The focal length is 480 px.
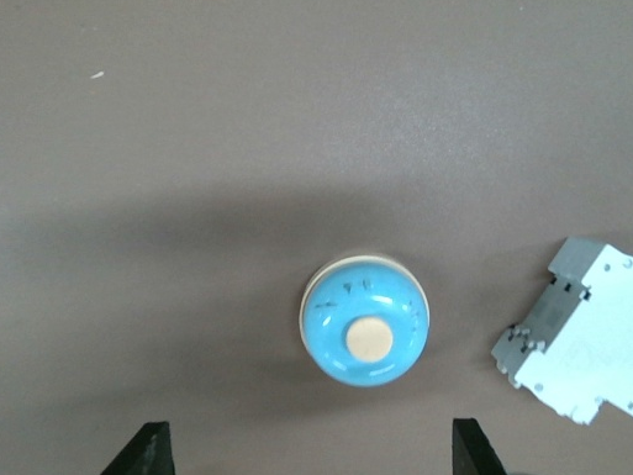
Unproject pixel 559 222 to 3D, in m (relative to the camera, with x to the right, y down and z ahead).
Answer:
(0.121, -0.007, 0.232)

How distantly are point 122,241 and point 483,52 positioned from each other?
0.198 meters

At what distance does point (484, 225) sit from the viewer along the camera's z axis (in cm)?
23.4

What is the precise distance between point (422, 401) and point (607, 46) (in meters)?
0.198

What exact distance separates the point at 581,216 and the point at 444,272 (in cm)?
7.4

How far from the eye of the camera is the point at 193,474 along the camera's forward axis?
0.837 feet

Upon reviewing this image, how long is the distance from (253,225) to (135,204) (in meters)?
0.059

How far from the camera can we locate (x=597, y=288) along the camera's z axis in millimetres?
200

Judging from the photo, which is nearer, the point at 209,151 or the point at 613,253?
the point at 613,253

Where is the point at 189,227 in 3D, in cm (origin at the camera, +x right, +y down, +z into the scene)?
(-6.3, -0.5, 24.0)

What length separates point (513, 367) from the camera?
0.212 metres

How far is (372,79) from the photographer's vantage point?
22.9 cm

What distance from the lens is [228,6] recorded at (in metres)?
0.228

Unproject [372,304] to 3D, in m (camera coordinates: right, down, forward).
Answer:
(0.024, 0.029, 0.204)

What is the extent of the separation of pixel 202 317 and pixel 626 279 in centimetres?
20.0

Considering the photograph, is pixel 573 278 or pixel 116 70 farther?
pixel 116 70

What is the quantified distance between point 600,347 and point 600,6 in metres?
0.159

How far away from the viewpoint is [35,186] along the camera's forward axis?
0.241 m

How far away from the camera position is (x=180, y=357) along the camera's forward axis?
0.814 feet

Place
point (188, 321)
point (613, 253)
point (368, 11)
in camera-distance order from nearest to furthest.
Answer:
point (613, 253) < point (368, 11) < point (188, 321)

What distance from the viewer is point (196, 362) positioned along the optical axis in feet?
0.814

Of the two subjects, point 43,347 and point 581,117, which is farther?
point 43,347

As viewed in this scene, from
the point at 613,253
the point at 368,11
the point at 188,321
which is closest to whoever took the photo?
the point at 613,253
